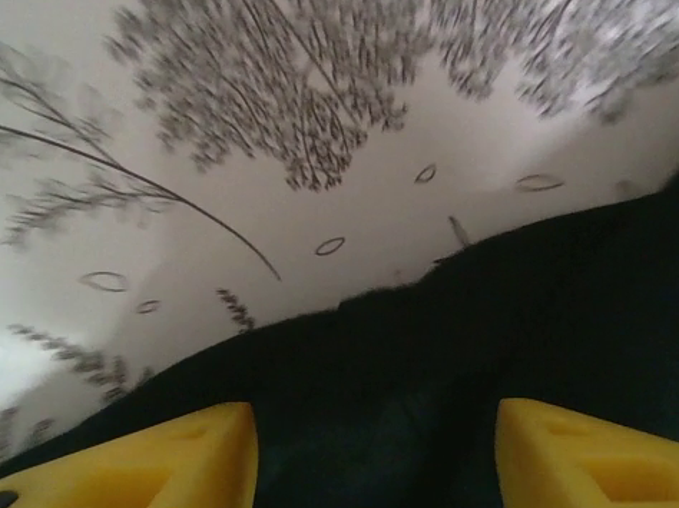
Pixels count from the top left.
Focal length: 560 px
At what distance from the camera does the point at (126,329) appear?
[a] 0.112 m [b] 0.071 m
[a] 0.112 m
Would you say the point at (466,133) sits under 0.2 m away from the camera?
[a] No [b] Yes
[b] Yes
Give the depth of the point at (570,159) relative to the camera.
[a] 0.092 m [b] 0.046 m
[a] 0.092 m
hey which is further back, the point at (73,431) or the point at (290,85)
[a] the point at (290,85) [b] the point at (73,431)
[b] the point at (73,431)
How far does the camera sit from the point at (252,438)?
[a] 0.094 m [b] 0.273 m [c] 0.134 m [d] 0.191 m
[a] 0.094 m
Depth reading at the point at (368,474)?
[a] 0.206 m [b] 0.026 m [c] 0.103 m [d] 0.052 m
[c] 0.103 m
